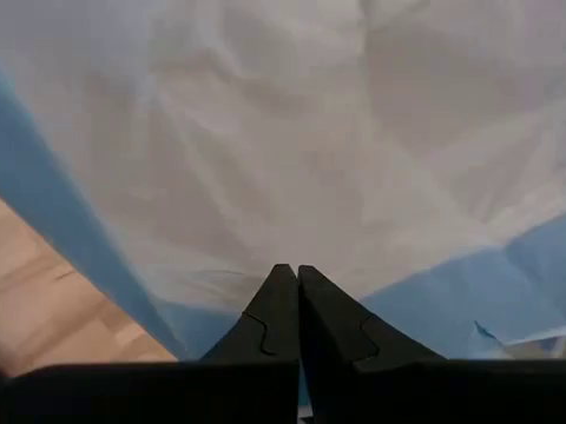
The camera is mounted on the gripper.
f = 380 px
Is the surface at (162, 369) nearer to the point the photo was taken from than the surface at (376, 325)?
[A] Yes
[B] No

[A] Yes

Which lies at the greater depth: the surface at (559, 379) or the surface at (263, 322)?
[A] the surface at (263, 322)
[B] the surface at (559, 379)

[A] the surface at (263, 322)

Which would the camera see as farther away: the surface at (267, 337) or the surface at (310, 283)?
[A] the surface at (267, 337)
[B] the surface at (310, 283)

[B] the surface at (310, 283)

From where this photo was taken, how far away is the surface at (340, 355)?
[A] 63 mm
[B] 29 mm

[A] 63 mm

